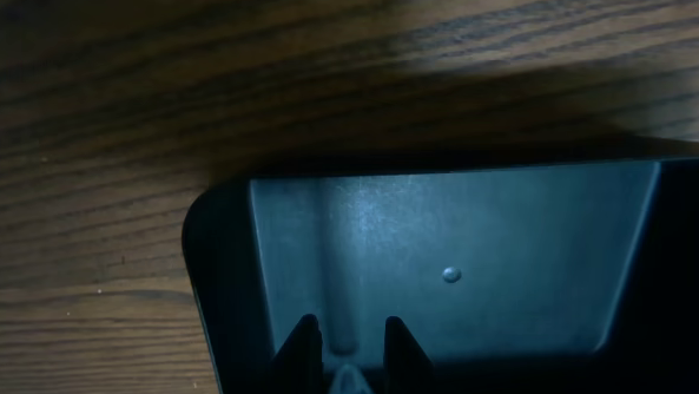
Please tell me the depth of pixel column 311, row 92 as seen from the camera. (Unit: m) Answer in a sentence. Pixel column 311, row 92 has a depth from the camera of 0.13 metres.
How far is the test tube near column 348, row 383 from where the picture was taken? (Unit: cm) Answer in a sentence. The camera sees the test tube near column 348, row 383 at a depth of 18 centimetres.
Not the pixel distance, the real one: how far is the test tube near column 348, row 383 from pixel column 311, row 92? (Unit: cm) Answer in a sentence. distance from the test tube near column 348, row 383 to pixel column 311, row 92 is roughly 13 centimetres
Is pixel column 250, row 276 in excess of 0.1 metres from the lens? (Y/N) Y.
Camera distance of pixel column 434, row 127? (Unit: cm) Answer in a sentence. Pixel column 434, row 127 has a depth from the camera of 14 centimetres.
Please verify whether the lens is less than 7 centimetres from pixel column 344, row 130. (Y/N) N.
